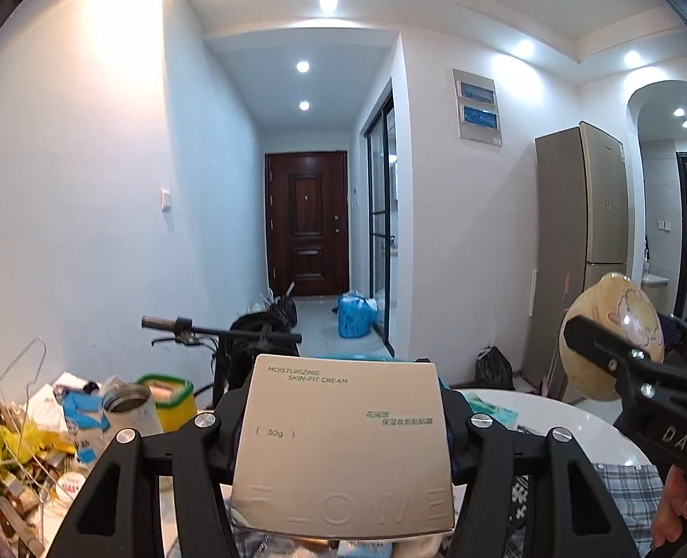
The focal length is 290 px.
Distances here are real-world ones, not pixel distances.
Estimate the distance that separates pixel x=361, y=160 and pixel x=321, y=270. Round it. 1.7 m
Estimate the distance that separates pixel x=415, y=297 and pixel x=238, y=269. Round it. 1.6 m
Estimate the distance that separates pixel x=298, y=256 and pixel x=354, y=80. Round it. 2.5 m
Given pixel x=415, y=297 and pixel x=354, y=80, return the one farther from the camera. pixel x=354, y=80
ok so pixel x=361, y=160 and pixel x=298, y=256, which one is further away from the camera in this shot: pixel x=298, y=256
